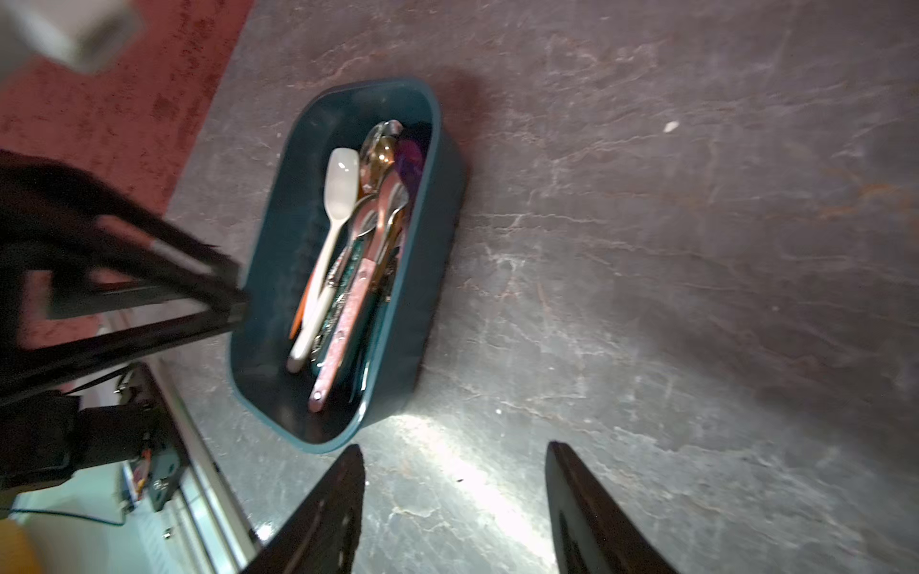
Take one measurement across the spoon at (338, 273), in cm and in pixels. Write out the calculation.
Actual size ≈ 16.2 cm
Edge pixels: (292, 372), (375, 196)
Apparent size = √((375 - 292)² + (372 - 196)²) = 195 px
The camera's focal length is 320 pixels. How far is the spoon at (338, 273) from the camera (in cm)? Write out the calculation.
Depth = focal length · actual size / apparent size = 320 · 16.2 / 195 = 26.6 cm
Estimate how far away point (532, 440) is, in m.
0.204
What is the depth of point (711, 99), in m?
0.192
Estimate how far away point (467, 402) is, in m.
0.229
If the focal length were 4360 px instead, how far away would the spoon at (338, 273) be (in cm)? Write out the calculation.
Depth = focal length · actual size / apparent size = 4360 · 16.2 / 195 = 362.2 cm
